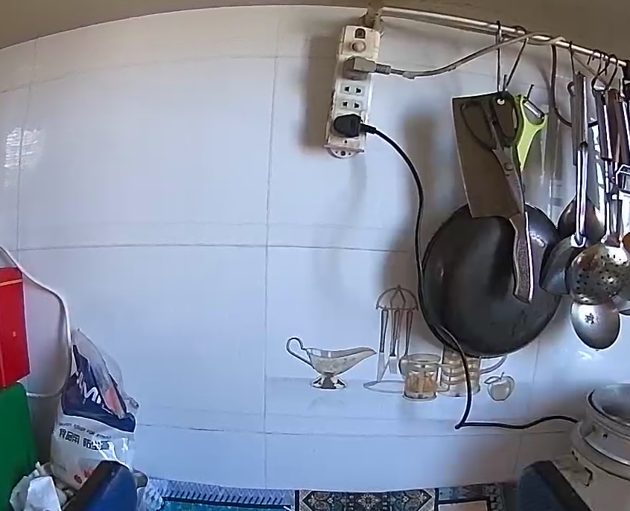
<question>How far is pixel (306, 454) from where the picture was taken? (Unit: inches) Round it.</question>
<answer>27</answer>
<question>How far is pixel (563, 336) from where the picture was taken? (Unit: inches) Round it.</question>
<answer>27</answer>
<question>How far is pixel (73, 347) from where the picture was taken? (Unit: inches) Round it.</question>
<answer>25</answer>
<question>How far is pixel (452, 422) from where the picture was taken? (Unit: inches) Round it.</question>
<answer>27</answer>
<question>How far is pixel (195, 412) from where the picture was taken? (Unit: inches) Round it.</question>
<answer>27</answer>
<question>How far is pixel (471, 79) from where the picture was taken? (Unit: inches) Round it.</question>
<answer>26</answer>
